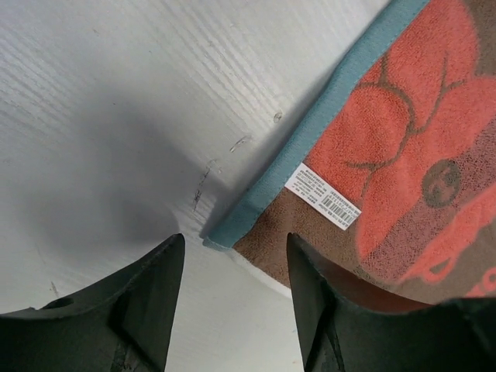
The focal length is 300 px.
Input: how wide the white barcode label is?
Output: 1.6 cm
